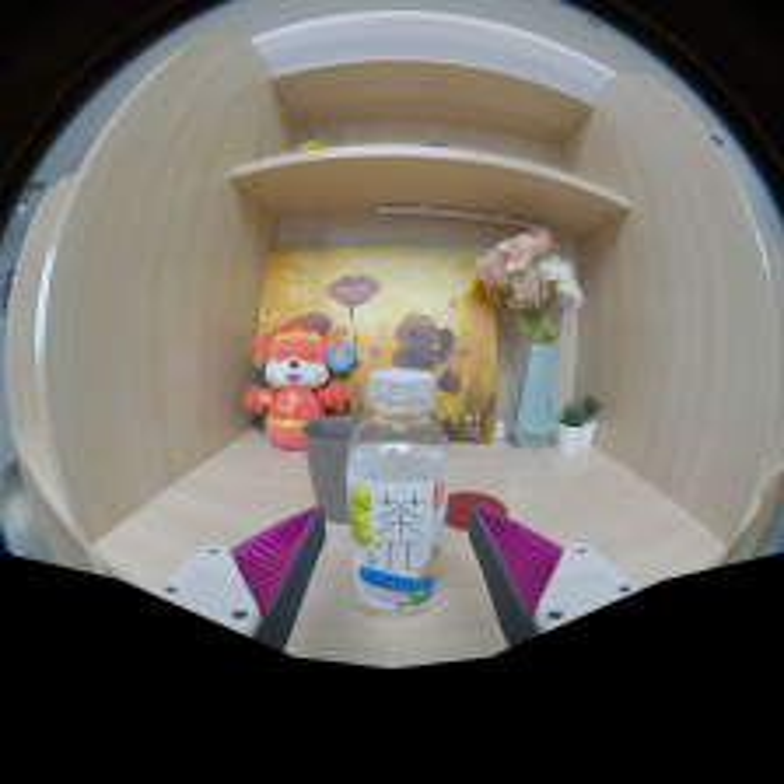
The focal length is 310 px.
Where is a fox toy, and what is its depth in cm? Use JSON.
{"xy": [299, 362], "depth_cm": 49.2}
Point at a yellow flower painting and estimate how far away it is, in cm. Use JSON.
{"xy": [425, 309], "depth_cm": 59.4}
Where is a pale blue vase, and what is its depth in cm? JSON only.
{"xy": [533, 421], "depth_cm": 53.0}
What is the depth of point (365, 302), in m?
0.60
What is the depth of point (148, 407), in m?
0.30
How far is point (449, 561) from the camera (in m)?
0.26
